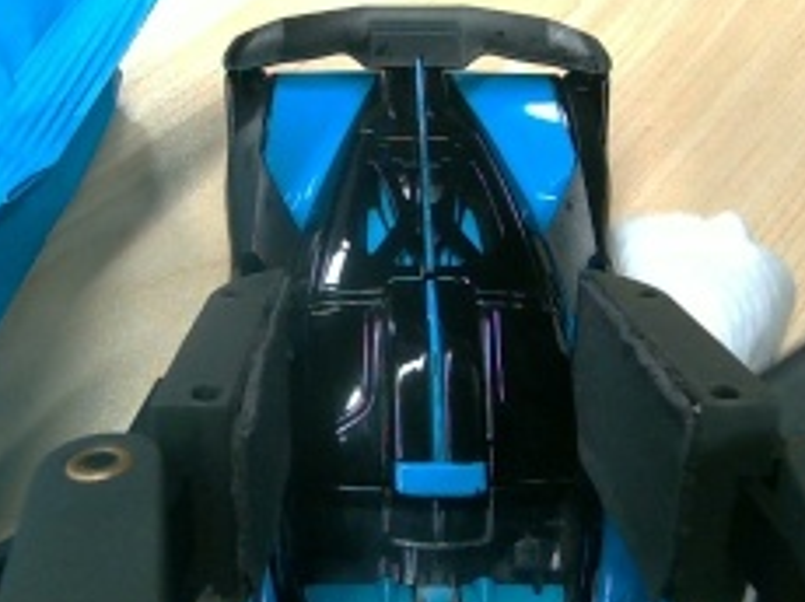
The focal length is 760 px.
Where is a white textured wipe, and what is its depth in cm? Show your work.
Pixel: (687, 253)
Edge pixels: (643, 218), (785, 321)
Size in pixels = sqrt((785 - 643)^2 + (321 - 218)^2) = 175 px
True size: about 2.4 cm
Depth = focal length * true size / size in pixels = 760 * 2.4 / 175 = 10.4 cm
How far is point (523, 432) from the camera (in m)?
0.092
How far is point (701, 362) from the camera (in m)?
0.070
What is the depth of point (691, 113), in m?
0.174
